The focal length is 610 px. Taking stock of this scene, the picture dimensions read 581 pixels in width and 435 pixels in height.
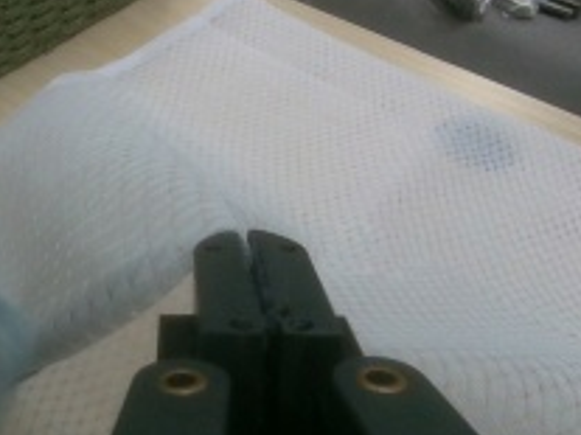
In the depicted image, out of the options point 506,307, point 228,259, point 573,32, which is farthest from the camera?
point 573,32

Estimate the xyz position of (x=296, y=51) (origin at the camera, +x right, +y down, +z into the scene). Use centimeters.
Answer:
(0.2, -11.0, 41.4)

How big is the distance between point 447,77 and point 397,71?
0.126 feet

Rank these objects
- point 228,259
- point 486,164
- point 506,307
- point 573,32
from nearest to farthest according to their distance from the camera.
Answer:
point 228,259
point 506,307
point 486,164
point 573,32

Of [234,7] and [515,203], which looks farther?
[234,7]

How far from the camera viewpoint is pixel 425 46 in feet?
5.758

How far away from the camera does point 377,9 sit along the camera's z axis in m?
1.837

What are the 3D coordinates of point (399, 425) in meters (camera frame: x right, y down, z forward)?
(0.011, 0.021, 0.064)

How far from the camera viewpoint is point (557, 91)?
68.17 inches

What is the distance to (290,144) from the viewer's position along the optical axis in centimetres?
35.3

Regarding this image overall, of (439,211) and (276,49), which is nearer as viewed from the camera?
(439,211)

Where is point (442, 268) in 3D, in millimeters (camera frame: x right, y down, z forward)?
(72, 25, 312)

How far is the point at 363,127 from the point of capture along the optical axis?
374 mm

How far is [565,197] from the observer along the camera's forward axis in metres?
0.361

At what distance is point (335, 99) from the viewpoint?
387 mm

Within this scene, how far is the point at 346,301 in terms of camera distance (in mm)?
271

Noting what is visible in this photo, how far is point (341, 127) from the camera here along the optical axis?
1.216ft

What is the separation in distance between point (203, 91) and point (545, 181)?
20.1 cm

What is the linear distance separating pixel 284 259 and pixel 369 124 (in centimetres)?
28.2

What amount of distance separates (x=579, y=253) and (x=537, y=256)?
0.90 inches

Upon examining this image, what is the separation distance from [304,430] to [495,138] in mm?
336

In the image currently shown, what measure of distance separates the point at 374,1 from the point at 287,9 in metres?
1.490

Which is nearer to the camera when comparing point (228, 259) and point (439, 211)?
point (228, 259)
